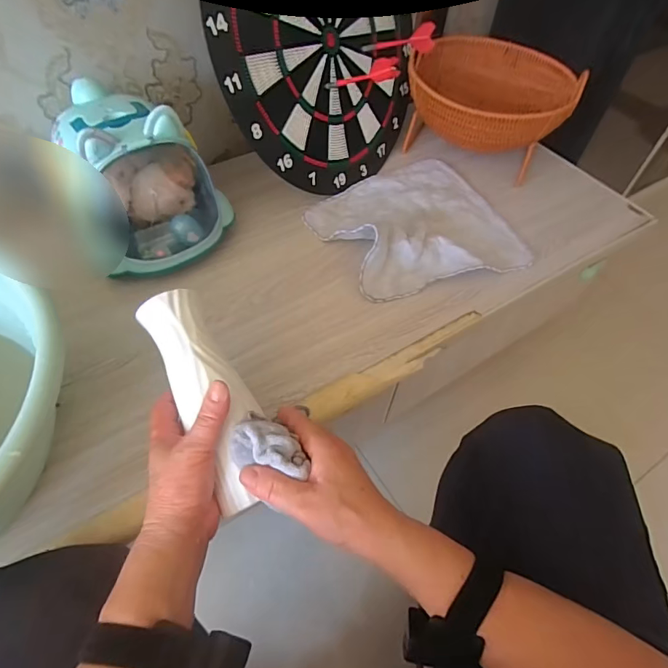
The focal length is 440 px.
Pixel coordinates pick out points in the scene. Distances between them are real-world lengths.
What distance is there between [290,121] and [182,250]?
22.8cm

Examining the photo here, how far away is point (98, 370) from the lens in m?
0.510

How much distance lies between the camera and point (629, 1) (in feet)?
2.161

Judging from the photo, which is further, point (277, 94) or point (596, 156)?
point (596, 156)

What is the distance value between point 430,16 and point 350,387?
707 millimetres

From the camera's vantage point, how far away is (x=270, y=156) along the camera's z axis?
1.937ft

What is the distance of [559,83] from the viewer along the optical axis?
2.429ft

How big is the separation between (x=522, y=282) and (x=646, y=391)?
95.7cm

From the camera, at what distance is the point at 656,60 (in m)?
0.912

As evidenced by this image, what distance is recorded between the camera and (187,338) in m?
0.395

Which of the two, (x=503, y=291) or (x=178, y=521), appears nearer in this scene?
(x=178, y=521)

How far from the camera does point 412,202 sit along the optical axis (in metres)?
0.698

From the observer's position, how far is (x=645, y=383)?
1291 mm

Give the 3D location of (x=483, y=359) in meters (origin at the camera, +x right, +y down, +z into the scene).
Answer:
(0.248, 0.042, 0.736)

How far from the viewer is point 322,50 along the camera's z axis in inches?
24.09

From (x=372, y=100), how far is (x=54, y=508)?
692mm

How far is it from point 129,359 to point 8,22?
408 mm

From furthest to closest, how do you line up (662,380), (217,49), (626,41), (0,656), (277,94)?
(662,380) > (626,41) > (277,94) > (217,49) > (0,656)

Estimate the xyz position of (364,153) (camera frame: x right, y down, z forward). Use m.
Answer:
(0.050, -0.293, 0.722)

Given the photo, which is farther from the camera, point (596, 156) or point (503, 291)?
point (596, 156)

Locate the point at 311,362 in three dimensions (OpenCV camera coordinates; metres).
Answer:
(-0.027, 0.033, 0.527)

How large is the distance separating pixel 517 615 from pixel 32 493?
421 millimetres

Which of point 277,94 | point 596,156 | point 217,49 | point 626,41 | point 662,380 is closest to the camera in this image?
point 217,49
